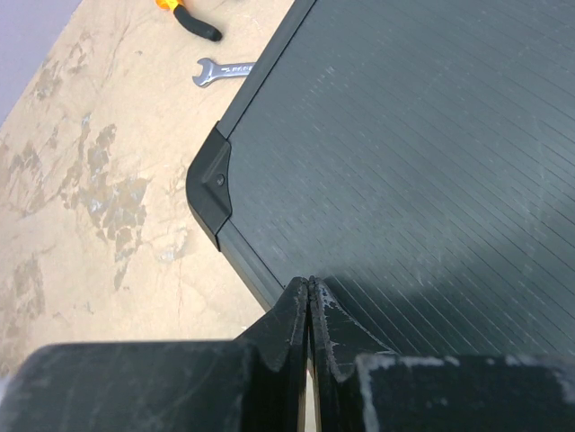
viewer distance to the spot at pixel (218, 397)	0.031 metres
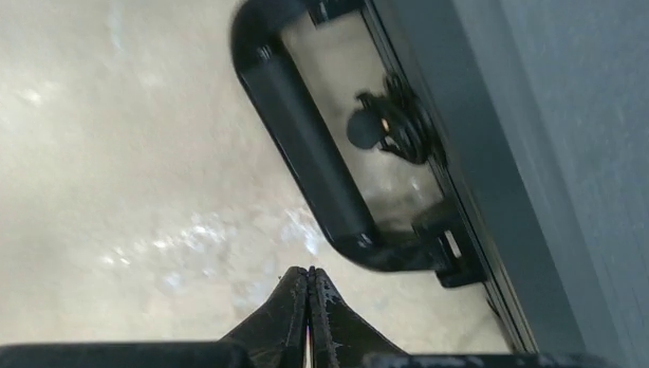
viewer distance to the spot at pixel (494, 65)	0.116 metres
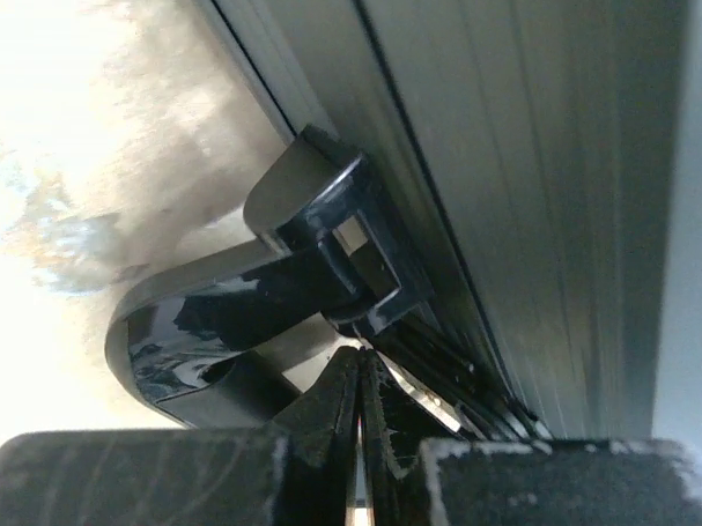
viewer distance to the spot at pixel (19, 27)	0.082 metres
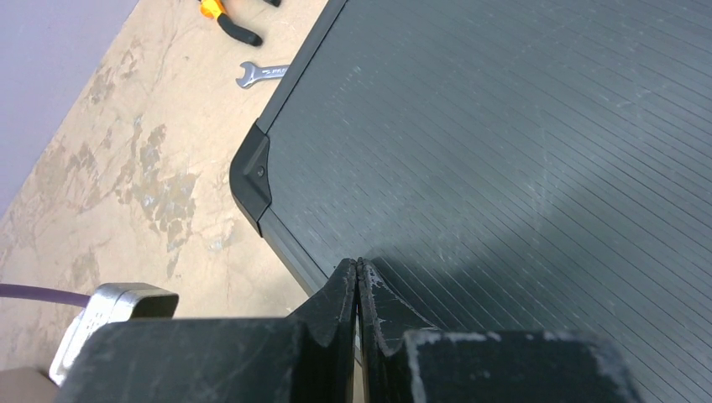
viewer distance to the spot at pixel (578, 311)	0.108 metres
